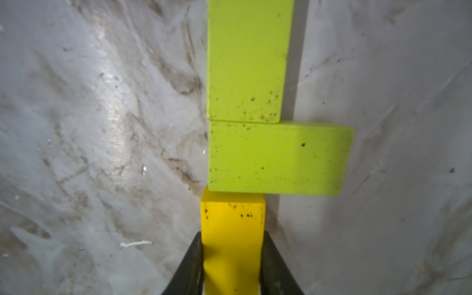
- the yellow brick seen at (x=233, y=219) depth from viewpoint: 77 millimetres.
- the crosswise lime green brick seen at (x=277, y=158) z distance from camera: 70 millimetres.
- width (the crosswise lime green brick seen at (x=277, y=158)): 29 millimetres.
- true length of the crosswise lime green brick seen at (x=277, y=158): 59 millimetres.
